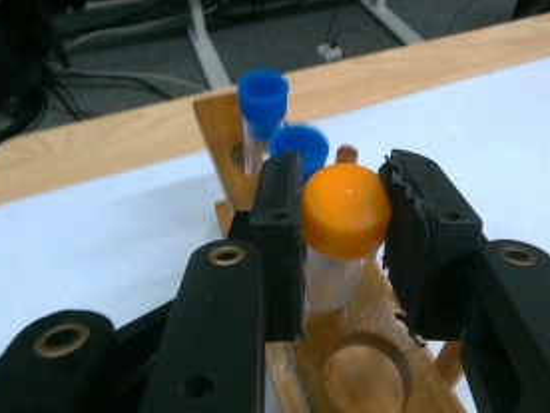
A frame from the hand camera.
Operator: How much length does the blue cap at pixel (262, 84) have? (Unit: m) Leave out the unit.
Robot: 0.022
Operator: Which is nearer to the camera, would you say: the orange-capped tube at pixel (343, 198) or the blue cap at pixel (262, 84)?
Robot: orange-capped tube
